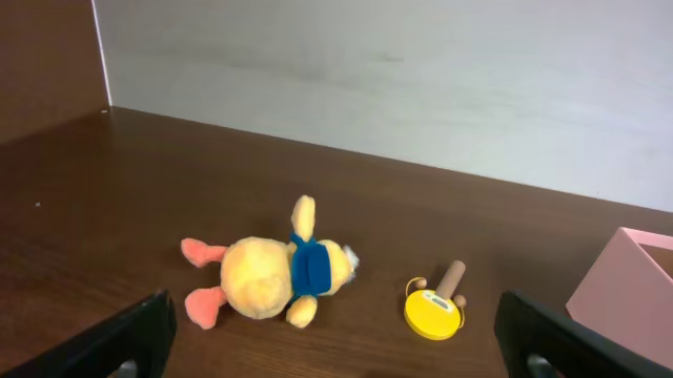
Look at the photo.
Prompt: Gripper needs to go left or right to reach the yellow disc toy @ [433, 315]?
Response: right

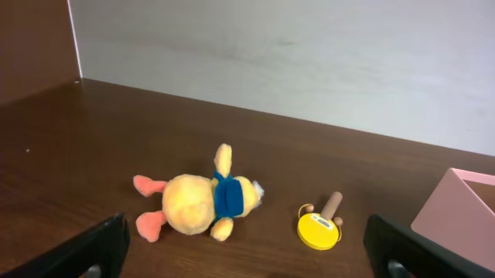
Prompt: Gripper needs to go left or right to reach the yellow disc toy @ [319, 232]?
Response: right

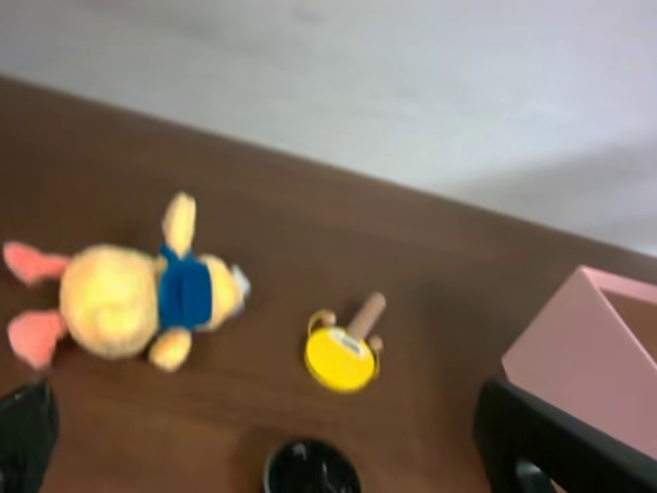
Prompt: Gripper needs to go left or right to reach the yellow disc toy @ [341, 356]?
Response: right

